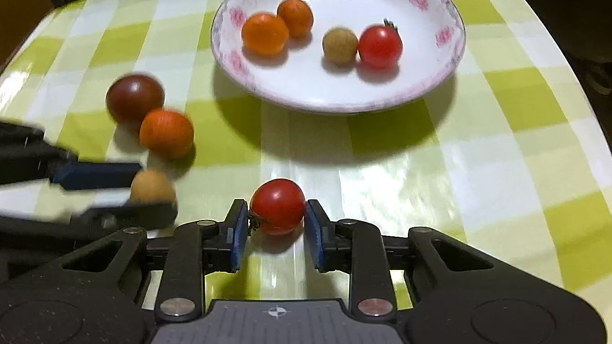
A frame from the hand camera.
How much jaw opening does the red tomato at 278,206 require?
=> About 2.2cm
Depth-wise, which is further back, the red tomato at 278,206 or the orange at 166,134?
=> The orange
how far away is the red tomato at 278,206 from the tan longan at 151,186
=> About 7.2cm
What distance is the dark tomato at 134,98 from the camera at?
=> About 19.9cm
